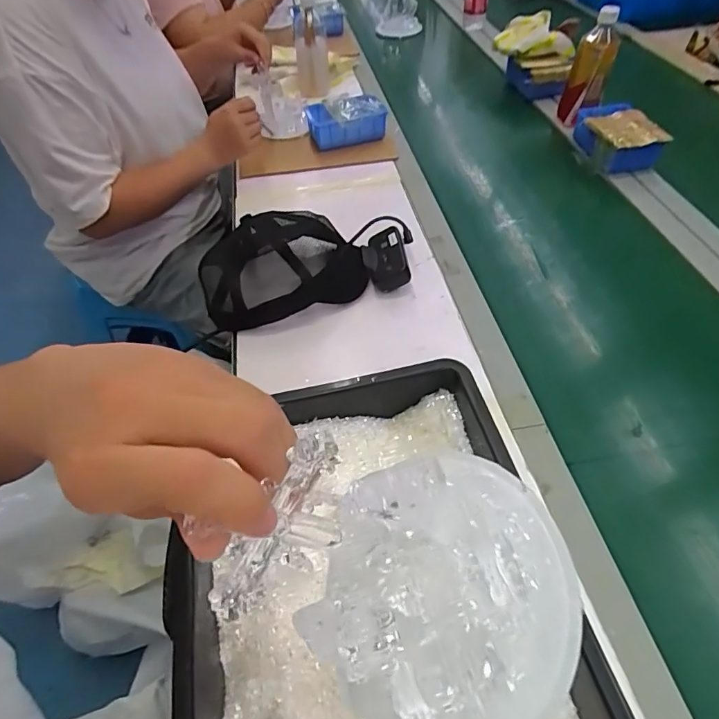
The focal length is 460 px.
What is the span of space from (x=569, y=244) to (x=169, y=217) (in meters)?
0.721

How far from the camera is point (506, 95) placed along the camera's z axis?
109.8 centimetres

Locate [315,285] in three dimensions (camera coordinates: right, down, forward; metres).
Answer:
(-0.056, -0.095, 0.597)

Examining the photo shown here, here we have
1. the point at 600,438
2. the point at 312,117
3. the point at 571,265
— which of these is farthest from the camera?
the point at 312,117

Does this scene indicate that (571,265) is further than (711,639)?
Yes

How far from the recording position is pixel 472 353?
0.585 m

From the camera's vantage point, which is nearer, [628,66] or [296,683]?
[296,683]

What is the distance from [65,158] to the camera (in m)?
0.684

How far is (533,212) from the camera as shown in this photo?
77.5cm

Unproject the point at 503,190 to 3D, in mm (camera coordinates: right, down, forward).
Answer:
(251, -293, 817)

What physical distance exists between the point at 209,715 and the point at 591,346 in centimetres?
54.4

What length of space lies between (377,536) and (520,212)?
26.69 inches

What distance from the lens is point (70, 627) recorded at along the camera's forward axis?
2.830ft

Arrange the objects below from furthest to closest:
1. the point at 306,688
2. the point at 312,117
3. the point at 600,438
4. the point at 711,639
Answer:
the point at 312,117
the point at 600,438
the point at 711,639
the point at 306,688

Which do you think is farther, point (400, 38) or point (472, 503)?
point (400, 38)

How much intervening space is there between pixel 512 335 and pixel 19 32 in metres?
0.733

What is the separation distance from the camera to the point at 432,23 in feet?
7.771

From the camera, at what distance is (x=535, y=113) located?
1.006 metres

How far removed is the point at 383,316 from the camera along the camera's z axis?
638mm

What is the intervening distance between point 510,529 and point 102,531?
1018 millimetres

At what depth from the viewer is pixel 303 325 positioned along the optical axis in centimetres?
62.8

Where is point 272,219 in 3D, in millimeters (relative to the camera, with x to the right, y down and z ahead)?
(-114, -184, 610)

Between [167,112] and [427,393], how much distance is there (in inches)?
28.37
